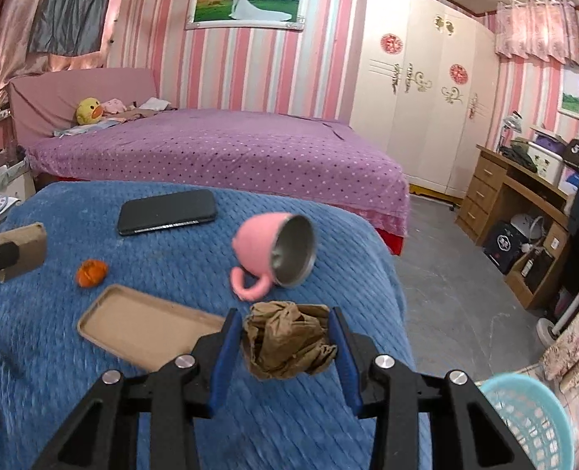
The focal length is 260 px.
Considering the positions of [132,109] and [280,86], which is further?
[280,86]

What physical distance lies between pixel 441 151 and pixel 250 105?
2080mm

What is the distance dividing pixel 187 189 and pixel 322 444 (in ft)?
1.371

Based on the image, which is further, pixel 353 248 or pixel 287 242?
pixel 353 248

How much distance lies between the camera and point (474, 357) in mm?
747

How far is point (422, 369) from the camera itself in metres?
0.707

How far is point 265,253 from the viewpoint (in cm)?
24.1

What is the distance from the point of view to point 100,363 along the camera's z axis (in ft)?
0.502

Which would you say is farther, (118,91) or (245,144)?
(118,91)

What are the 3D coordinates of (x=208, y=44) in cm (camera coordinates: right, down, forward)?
(-88.6, -215.1, 216.7)

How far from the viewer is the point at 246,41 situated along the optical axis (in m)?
2.172

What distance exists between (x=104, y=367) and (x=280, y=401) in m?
0.151

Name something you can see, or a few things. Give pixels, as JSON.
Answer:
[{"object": "light blue basket", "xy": [532, 426]}]

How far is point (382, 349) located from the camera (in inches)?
8.32

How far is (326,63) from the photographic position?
2.300 m

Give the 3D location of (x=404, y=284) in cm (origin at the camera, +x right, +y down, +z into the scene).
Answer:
(54.3, 23.1, 110.9)

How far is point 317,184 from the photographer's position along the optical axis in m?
0.954

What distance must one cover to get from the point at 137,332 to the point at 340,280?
0.220 meters
